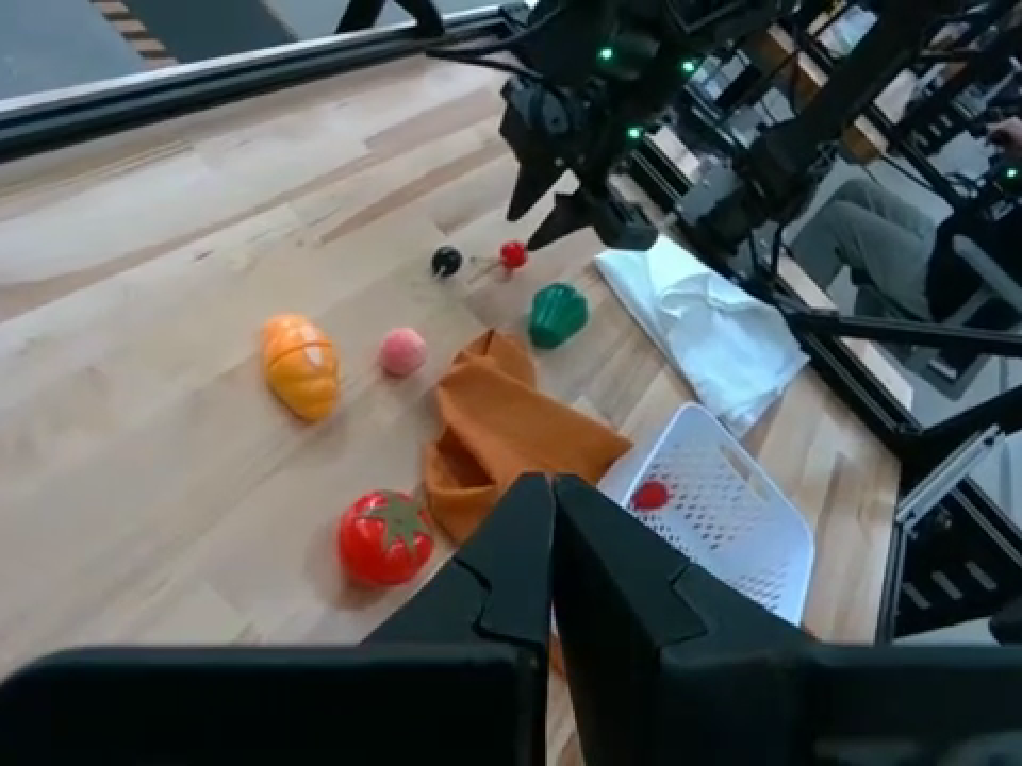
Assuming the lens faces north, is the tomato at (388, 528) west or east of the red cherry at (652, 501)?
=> west
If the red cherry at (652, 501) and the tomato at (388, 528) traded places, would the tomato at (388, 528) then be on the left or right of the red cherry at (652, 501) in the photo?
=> right
